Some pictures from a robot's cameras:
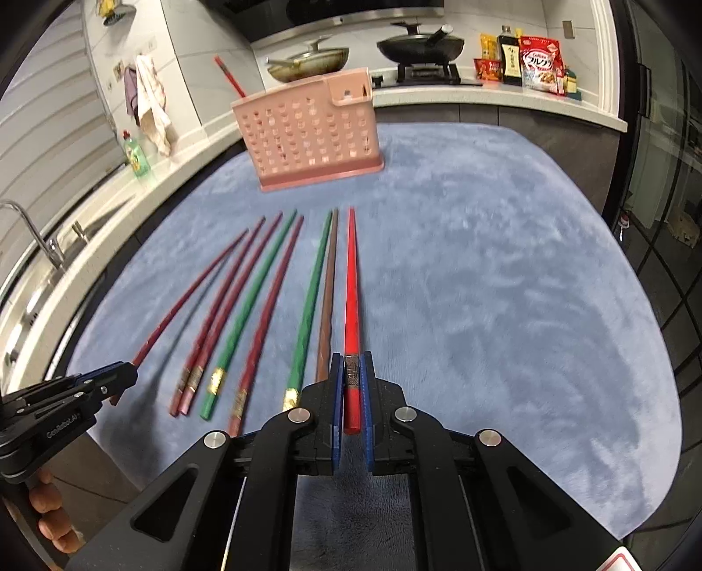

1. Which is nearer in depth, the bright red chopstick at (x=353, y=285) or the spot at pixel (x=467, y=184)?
the bright red chopstick at (x=353, y=285)
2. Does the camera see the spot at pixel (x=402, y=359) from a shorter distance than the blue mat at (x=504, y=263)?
yes
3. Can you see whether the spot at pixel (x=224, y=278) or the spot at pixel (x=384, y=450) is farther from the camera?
the spot at pixel (x=224, y=278)
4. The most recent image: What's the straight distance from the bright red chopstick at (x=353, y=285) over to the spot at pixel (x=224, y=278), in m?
0.140 metres
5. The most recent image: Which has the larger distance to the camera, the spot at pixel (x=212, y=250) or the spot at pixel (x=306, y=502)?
the spot at pixel (x=212, y=250)
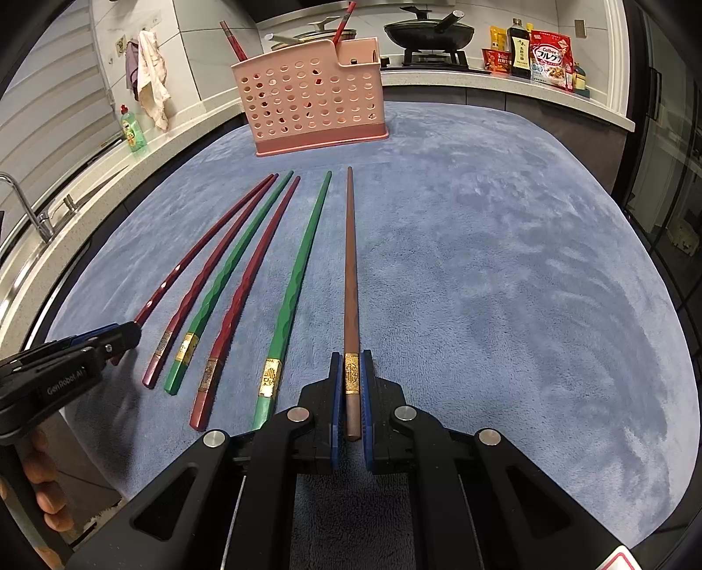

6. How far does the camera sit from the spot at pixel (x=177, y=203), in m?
0.287 metres
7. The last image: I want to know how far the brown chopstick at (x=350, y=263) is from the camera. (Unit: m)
0.167 metres
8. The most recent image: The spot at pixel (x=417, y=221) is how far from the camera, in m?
0.187 metres
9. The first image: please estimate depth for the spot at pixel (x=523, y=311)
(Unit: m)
0.166 metres
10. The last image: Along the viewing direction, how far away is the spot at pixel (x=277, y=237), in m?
0.197 metres
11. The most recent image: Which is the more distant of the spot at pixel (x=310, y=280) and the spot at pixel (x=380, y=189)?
the spot at pixel (x=380, y=189)
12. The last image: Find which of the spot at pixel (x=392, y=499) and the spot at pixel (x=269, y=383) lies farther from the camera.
the spot at pixel (x=269, y=383)
